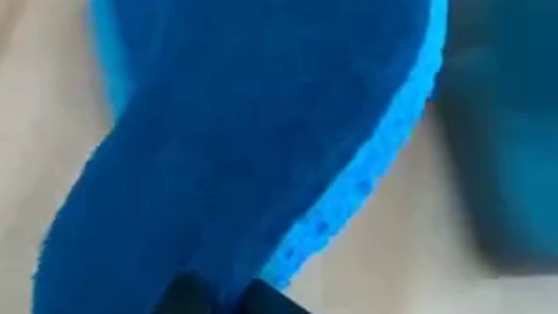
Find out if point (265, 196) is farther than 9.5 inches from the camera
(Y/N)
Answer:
N
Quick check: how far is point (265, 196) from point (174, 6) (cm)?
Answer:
It comes to 5.1 centimetres.
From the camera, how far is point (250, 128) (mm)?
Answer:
Maybe 111 millimetres.
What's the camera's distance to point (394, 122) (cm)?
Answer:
10.4 centimetres.
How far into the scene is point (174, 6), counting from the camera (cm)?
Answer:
13.0 centimetres, roughly.
